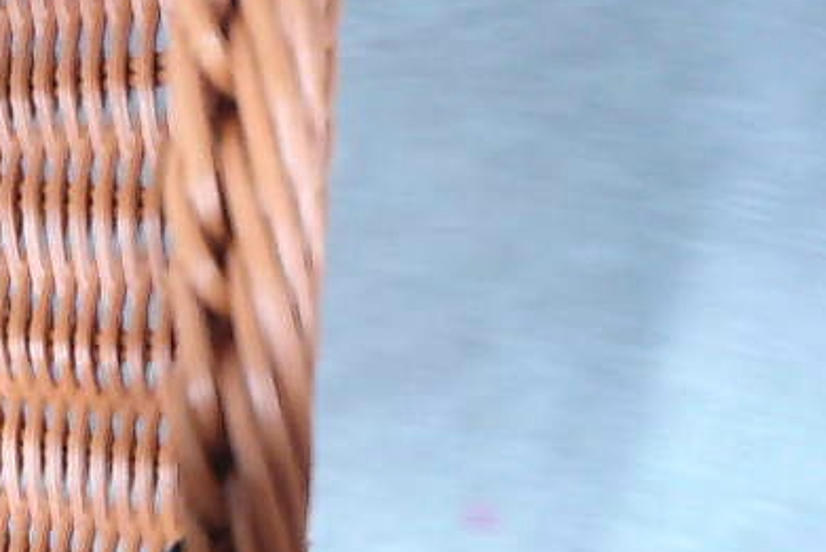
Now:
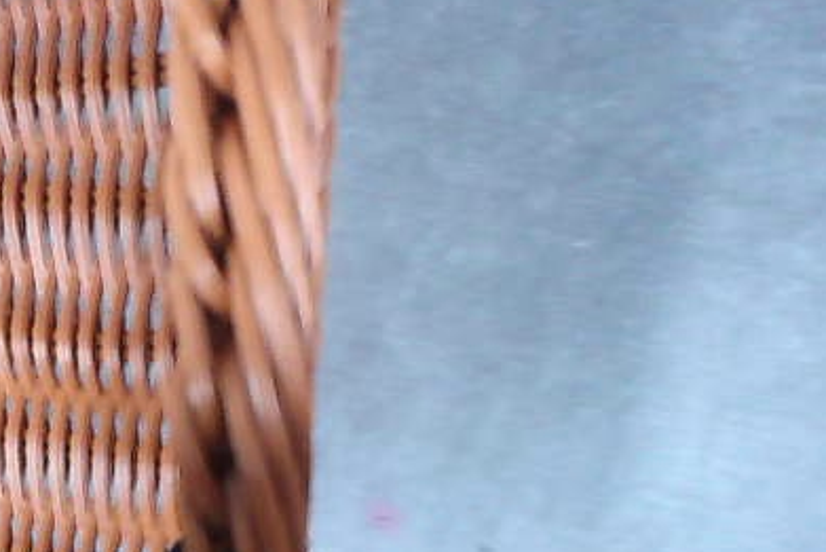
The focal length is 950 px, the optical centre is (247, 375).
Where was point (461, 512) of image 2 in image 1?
[569, 517]
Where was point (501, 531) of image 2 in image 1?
[609, 537]
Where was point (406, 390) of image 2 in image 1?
[518, 390]
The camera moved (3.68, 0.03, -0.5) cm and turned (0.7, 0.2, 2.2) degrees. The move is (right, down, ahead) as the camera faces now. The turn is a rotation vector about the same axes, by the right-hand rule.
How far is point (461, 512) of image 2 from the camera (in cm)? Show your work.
Match in image 1: (569, 517)
Lens distortion: small
With the camera's turn undone = (569, 517) rotated by (-0.7, -0.2, -2.2) degrees = (571, 516)
Parallax in x = 571 - 461 = 110 px
Pixels from centre = 571 - 247 = 324 px
Depth = (focal length * move right - pixels from centre * move ahead) / parallax = (950 * 3.68 - 324 * (-0.5)) / 110 = (3496 - (-162)) / 110 = 3658 / 110 = 33.3 cm
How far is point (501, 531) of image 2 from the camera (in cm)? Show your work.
Match in image 1: (609, 537)
Lens distortion: small
With the camera's turn undone = (609, 537) rotated by (-0.7, -0.2, -2.2) degrees = (612, 535)
Parallax in x = 612 - 501 = 111 px
Pixels from centre = 612 - 247 = 365 px
Depth = (focal length * move right - pixels from centre * move ahead) / parallax = (950 * 3.68 - 365 * (-0.5)) / 111 = (3496 - (-182.5)) / 111 = 3678.5 / 111 = 33.1 cm
